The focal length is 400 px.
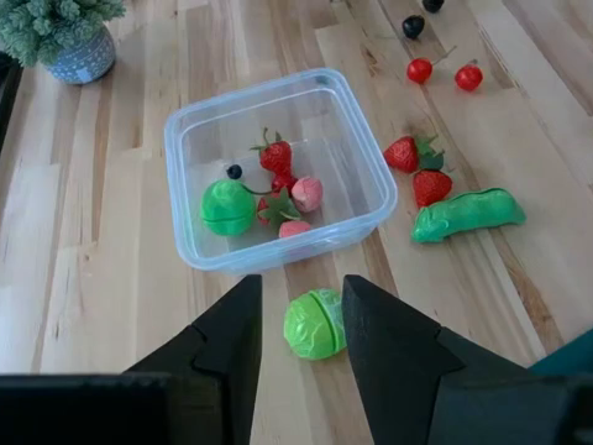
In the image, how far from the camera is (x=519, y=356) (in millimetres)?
297

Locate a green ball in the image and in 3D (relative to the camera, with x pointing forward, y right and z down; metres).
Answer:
(315, 324), at (0.291, 0.013, 0.074)

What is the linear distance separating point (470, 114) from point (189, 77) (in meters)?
0.33

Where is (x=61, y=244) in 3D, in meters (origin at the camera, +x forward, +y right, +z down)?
(0.396, -0.242, 0.022)

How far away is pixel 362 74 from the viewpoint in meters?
0.47

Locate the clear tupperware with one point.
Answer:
(277, 167)

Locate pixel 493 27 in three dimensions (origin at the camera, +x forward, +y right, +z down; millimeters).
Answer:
(483, 231, -229)

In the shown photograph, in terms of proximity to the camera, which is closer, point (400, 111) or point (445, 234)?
point (445, 234)

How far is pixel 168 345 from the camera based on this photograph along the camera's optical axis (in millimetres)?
66

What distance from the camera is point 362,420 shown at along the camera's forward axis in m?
0.29

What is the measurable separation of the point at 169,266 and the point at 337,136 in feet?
0.69

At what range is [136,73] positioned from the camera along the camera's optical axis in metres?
0.52

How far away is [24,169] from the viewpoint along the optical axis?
1.494 ft

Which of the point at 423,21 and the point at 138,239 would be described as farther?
the point at 423,21

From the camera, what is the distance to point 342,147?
1.329ft

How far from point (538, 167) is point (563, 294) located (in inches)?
4.88

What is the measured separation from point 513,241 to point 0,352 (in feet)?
1.51

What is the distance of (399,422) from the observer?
0.237ft

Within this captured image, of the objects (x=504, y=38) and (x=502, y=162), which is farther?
(x=504, y=38)
